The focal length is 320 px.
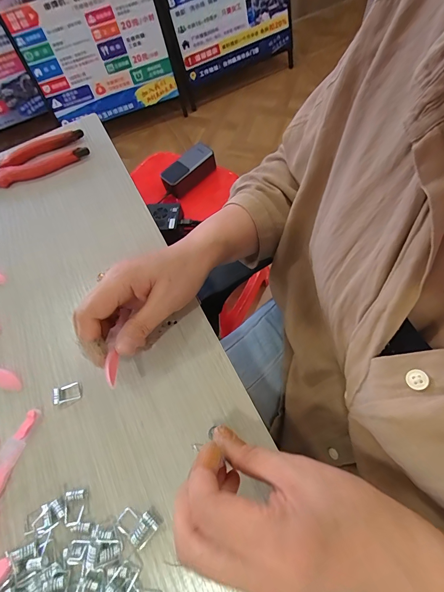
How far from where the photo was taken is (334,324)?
247mm

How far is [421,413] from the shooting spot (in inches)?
6.63

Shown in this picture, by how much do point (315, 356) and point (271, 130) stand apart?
1495 millimetres

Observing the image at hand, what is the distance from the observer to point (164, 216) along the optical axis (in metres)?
0.645

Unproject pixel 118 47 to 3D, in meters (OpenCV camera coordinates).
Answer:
(-0.464, -1.113, 1.427)

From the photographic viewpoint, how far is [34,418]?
269 millimetres

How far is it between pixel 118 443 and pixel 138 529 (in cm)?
6.1

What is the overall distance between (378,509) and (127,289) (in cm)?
20.8

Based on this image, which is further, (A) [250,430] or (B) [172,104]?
(B) [172,104]

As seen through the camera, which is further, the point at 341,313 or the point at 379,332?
the point at 341,313

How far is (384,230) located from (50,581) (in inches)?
12.78

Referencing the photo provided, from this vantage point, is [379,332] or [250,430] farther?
[250,430]

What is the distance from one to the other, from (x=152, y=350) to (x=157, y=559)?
151mm

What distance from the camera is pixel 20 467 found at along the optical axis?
0.841 feet

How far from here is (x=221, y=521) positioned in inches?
5.94

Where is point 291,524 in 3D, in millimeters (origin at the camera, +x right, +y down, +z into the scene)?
(33, 109, 152)

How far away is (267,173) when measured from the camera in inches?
14.25

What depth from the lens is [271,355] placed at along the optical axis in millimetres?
365

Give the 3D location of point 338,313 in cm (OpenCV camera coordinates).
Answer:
(8.7, 1.3, 24.0)

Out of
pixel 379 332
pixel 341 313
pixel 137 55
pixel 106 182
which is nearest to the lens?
pixel 379 332

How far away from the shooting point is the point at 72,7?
1.369m

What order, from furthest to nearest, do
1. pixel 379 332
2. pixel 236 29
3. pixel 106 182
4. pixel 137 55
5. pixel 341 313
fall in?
1. pixel 236 29
2. pixel 137 55
3. pixel 106 182
4. pixel 341 313
5. pixel 379 332

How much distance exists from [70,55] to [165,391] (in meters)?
1.749
